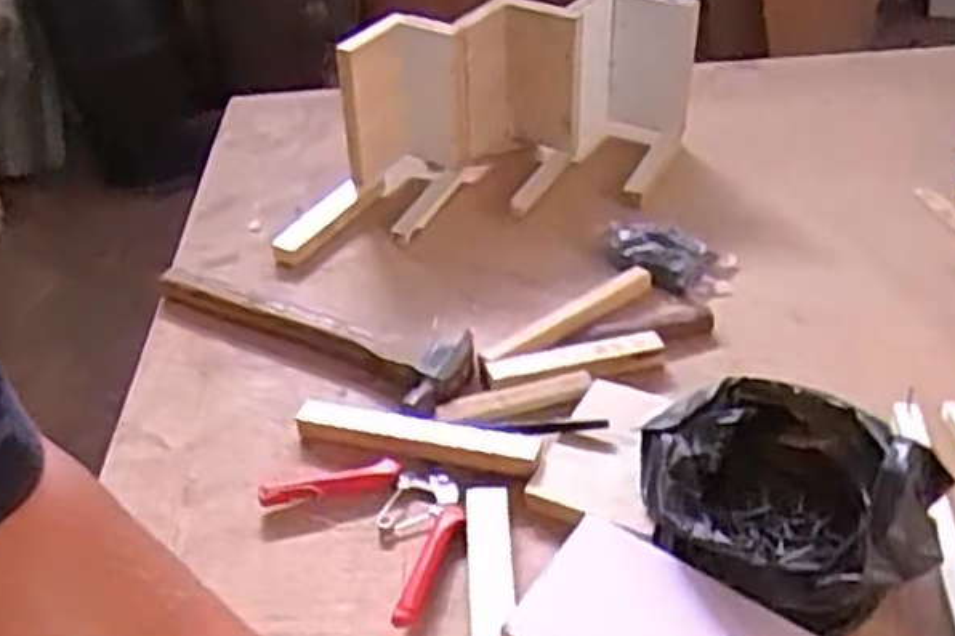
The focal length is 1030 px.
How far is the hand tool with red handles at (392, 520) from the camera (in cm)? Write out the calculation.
Edge pixels: (260, 487), (414, 626)
True size ≈ 14.2 cm
Apparent size = sqrt((414 - 260)^2 + (626 - 487)^2) = 207 px
Depth = focal length * true size / apparent size = 1030 * 14.2 / 207 = 70.7 cm
